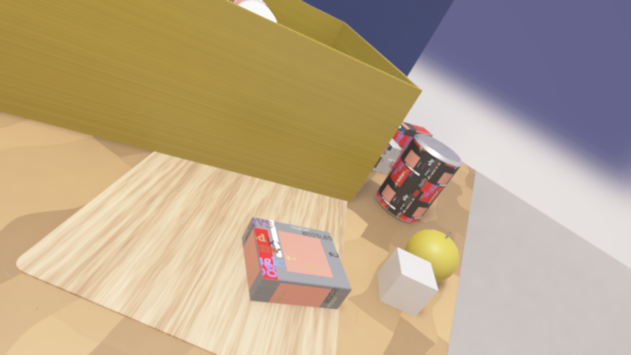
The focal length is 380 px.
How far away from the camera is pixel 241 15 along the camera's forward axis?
346 mm

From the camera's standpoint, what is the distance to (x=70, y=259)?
25.9 centimetres

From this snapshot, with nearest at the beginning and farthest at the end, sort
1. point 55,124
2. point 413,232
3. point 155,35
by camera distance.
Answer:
point 155,35, point 55,124, point 413,232

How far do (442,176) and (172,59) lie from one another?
0.350 meters

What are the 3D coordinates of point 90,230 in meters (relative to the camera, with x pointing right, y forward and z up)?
(-0.168, 0.286, -0.040)

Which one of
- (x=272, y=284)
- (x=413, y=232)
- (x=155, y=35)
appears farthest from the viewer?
(x=413, y=232)

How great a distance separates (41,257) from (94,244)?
3.3 centimetres

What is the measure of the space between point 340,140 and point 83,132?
267 mm

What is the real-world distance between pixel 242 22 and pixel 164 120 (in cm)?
12.5

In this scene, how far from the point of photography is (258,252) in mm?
309

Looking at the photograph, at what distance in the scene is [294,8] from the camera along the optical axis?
2.079ft

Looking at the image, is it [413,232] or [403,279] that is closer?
[403,279]

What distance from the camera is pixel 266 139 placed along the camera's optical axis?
1.397 feet

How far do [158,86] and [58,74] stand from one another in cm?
8.2

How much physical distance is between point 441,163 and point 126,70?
372 mm

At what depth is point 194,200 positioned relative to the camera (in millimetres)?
368

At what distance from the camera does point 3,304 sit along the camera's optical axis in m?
0.220

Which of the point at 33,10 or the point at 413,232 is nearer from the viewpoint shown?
the point at 33,10

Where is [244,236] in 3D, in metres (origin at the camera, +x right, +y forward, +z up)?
(-0.065, 0.350, -0.054)

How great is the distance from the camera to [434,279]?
376 mm

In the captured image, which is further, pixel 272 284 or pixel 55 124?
pixel 55 124

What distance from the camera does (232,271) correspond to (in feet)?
1.040

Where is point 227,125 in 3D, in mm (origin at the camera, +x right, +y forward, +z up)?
(-94, 405, 55)
